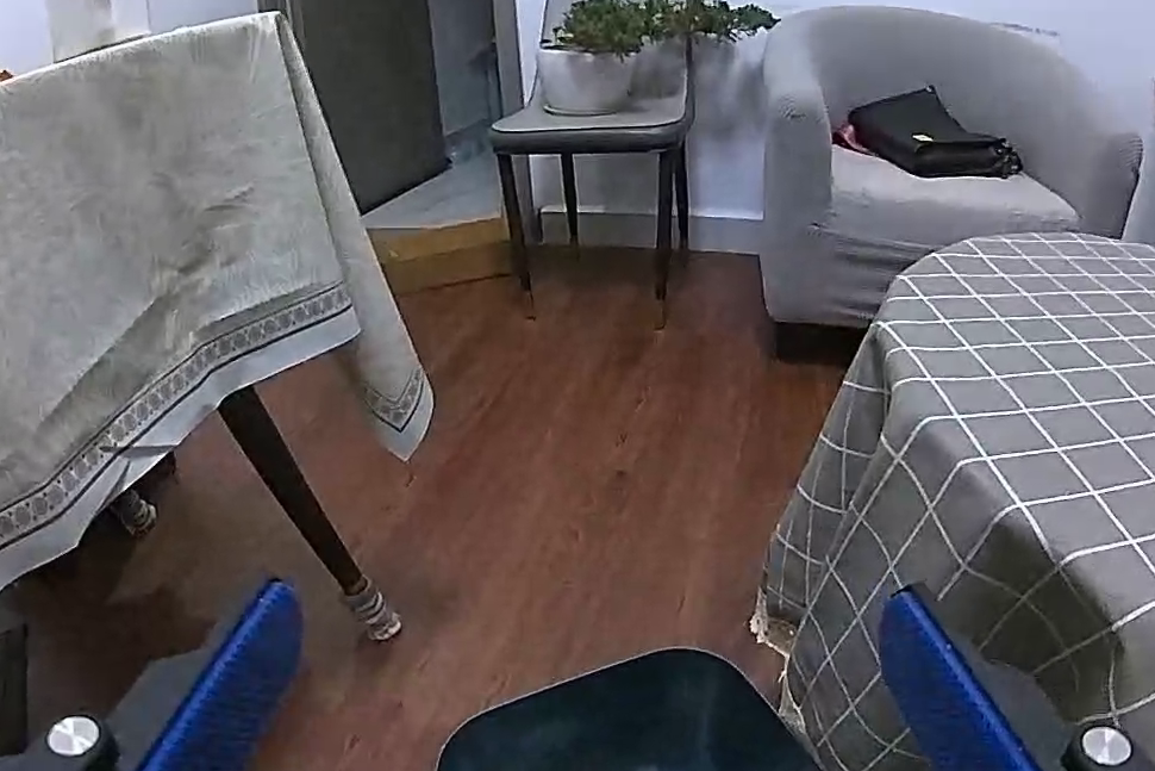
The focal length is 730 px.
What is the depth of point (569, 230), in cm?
193.5
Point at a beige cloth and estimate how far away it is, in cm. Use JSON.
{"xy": [85, 318], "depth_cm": 38.6}
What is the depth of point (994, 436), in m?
0.292
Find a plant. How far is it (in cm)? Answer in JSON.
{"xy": [606, 23], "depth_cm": 134.0}
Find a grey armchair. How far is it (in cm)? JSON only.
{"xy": [844, 222], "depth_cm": 118.3}
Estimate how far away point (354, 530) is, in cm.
105.6
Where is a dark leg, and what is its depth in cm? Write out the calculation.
Position in the image: (507, 179)
Edge pixels: (504, 154), (529, 313)
Span in pixels = sqrt((529 - 504)^2 + (313 - 154)^2) = 161 px
Real span ≈ 35.7 cm
Depth = focal length * real span / span in pixels = 730 * 35.7 / 161 = 161.9 cm
